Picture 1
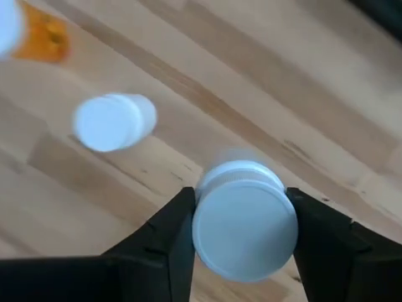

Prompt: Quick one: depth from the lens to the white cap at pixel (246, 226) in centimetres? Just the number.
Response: 8.6

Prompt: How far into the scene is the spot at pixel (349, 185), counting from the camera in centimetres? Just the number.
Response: 24.5

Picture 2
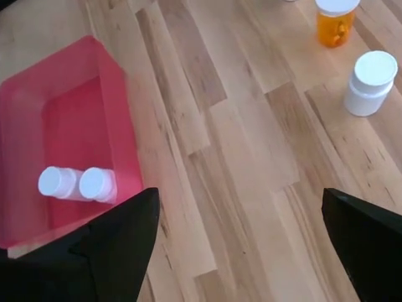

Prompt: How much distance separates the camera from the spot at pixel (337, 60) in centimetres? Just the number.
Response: 32.0

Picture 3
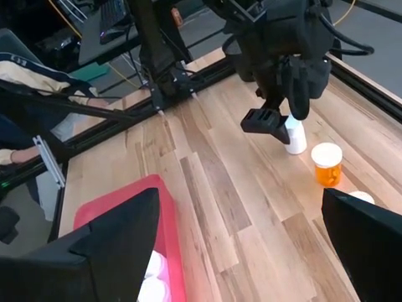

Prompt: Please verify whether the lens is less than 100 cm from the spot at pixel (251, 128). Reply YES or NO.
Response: YES

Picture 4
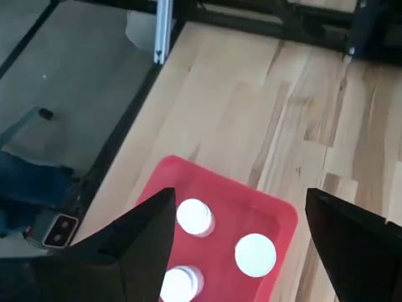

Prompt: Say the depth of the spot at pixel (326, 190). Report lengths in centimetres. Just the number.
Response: 37.2

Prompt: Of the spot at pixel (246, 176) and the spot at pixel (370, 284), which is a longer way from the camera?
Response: spot at pixel (246, 176)

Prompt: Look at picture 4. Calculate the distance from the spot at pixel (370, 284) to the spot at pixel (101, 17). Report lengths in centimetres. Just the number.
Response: 217.7

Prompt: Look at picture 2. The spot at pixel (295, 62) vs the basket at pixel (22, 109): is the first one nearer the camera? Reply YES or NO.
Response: YES

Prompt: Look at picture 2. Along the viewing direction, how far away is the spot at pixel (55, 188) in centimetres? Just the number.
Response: 33.5

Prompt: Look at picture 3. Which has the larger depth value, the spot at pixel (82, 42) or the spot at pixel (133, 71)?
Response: spot at pixel (133, 71)

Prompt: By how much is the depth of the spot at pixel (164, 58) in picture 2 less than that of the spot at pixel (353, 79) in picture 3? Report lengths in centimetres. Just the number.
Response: 13.9

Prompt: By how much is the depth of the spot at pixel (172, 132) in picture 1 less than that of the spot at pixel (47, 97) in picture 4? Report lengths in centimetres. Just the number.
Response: 144.2

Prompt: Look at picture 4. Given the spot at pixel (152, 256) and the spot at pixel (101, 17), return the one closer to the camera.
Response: spot at pixel (152, 256)

